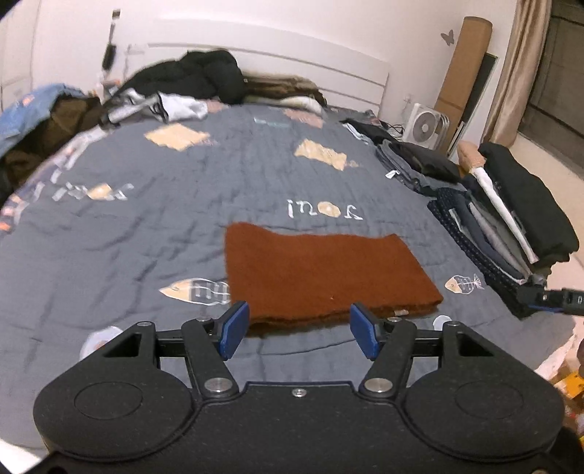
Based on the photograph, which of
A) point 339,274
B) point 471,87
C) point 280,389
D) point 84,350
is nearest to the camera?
point 280,389

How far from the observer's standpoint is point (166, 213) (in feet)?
1.576

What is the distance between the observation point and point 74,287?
298mm

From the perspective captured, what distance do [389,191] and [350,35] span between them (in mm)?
1437

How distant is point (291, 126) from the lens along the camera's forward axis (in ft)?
3.801

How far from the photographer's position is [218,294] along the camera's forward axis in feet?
1.239

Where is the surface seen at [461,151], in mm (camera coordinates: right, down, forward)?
(1022, -560, 1454)

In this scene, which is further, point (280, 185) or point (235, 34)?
point (235, 34)

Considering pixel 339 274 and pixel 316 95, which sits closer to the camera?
pixel 339 274

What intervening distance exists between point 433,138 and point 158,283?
2146 mm

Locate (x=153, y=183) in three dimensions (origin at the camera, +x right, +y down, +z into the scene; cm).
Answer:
(-33.3, -13.0, 55.2)

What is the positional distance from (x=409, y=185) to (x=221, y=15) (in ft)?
5.110

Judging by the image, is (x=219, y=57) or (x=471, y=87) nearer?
(x=219, y=57)

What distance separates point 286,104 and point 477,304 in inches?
54.30

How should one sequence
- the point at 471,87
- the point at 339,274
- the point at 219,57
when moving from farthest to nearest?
the point at 471,87
the point at 219,57
the point at 339,274

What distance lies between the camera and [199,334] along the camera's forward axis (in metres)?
0.086

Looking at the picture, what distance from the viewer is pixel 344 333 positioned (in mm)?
373

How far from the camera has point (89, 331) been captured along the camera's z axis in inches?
10.27

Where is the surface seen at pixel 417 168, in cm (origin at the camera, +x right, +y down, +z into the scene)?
(44.1, -26.8, 93.4)

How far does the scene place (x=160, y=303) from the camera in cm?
33.4

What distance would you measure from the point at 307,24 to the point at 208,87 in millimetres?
851

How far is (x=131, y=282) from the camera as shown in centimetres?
34.3

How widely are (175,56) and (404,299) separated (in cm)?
183.7
